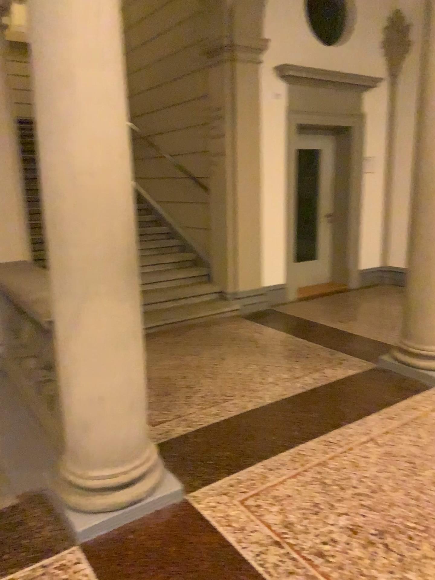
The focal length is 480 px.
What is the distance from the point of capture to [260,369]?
3.91 m

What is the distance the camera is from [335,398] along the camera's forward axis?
333 centimetres

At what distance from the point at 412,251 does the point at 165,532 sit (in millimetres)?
2659

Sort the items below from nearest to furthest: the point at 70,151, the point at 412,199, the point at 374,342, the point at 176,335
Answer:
1. the point at 70,151
2. the point at 412,199
3. the point at 374,342
4. the point at 176,335

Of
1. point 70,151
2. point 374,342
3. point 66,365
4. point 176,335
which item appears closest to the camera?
point 70,151

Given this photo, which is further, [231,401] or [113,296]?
[231,401]

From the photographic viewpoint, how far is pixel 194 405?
10.8 feet

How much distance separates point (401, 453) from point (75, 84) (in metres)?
2.44

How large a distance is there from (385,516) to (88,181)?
1945 millimetres

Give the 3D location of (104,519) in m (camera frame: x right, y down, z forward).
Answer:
(-0.50, 1.04, 2.12)

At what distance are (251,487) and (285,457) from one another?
0.33 meters

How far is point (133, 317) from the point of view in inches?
85.5

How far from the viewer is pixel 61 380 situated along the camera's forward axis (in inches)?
82.6

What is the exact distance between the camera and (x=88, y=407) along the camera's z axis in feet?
6.92

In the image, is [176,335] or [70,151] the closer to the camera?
[70,151]

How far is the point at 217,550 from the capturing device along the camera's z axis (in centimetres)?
198

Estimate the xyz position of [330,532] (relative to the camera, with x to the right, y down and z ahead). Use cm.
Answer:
(49, 107, 206)

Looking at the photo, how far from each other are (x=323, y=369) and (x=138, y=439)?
203 centimetres

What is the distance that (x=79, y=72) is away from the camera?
72.8 inches

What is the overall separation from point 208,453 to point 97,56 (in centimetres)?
205

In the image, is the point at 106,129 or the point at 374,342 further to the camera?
the point at 374,342

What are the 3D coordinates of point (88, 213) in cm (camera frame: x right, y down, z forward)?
(-52, -29, 196)

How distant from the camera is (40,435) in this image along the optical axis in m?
2.89
